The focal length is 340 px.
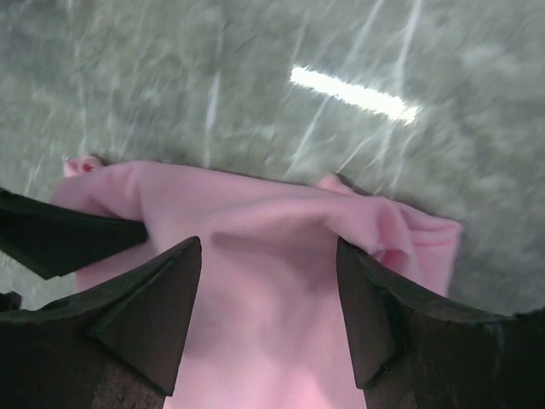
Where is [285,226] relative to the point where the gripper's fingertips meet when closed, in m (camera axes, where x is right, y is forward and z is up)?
(0.008, 0.005, 0.008)

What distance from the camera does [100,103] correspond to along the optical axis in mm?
237

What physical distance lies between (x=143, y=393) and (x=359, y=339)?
0.206 feet

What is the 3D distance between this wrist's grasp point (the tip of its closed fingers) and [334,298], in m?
0.045

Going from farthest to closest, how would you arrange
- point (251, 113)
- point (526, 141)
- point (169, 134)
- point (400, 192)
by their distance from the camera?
point (169, 134) → point (251, 113) → point (400, 192) → point (526, 141)

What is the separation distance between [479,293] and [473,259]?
0.050 ft

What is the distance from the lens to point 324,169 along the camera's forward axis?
0.164 m

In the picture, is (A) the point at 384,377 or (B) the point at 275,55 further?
(B) the point at 275,55

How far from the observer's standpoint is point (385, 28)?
13.8 cm

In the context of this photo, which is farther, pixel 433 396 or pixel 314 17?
pixel 314 17

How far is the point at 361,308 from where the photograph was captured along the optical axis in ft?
0.328

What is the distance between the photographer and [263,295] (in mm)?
174

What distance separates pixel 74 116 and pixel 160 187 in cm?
11.8

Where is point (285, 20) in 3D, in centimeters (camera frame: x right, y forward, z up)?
(0.3, 15.8, 8.7)

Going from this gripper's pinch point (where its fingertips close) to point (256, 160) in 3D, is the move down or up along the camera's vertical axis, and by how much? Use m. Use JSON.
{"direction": "up", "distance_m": 0.041}

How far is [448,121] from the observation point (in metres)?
0.133

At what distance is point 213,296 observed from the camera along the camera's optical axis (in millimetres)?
191

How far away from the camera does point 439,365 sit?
0.184ft

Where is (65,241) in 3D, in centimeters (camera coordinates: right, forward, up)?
(-13.2, 20.5, -2.4)

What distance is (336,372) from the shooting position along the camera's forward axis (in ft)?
0.534

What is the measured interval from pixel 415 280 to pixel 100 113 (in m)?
0.233

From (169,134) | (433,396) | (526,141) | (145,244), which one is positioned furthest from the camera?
(145,244)

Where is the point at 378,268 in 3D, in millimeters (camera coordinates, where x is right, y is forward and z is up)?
(30, 102, -20)

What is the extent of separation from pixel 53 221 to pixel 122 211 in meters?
0.039

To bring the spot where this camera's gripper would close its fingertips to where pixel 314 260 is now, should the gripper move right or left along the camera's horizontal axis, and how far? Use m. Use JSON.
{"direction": "right", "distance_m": 0.022}

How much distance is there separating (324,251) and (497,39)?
107 millimetres

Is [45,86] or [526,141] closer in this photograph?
[526,141]
